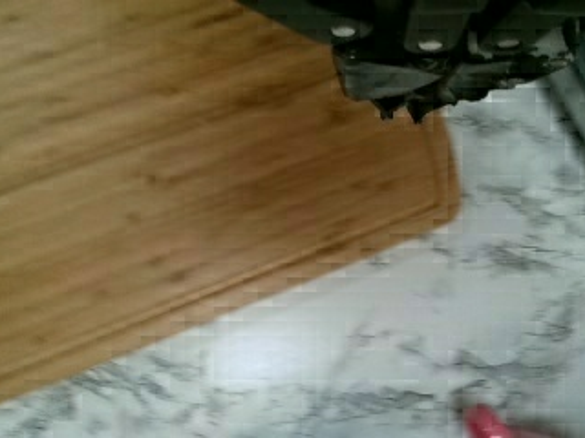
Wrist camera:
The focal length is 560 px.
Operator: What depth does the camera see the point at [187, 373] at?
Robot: Looks like 39.8 cm.
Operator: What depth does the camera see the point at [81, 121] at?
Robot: Looks like 40.7 cm.
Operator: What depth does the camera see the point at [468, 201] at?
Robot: Looks like 43.1 cm.
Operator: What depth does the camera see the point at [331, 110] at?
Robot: Looks like 41.8 cm.
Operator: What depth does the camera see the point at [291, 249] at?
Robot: Looks like 40.0 cm.
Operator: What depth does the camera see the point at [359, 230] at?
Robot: Looks like 40.5 cm.
